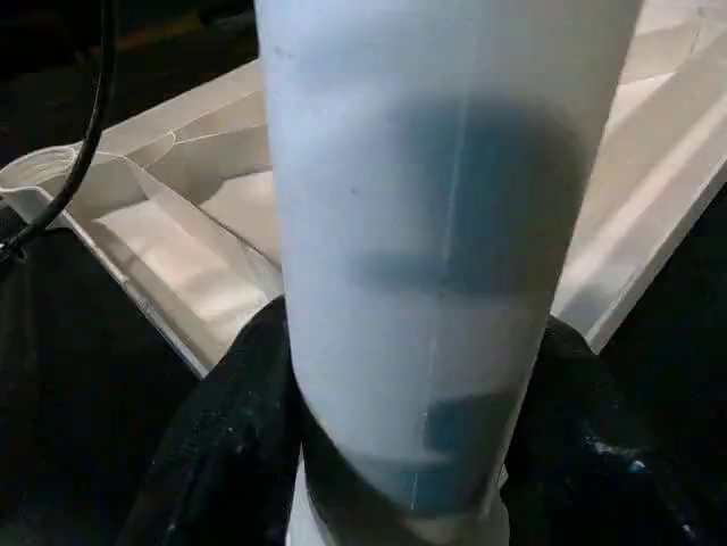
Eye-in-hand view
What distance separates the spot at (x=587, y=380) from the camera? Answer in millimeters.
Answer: 67 mm
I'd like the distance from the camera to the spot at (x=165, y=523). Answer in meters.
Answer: 0.051 m
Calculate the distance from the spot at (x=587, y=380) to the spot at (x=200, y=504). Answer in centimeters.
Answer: 5.6 cm
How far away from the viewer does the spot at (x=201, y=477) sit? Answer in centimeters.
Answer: 5.4 cm
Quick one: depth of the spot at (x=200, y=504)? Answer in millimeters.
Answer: 52 mm
